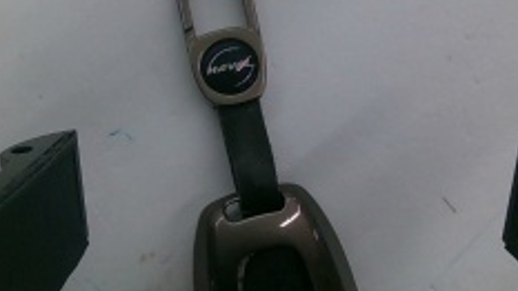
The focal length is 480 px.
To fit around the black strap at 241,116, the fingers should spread 1 cm.
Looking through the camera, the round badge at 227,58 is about 13 cm away.
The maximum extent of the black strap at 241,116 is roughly 3 cm.
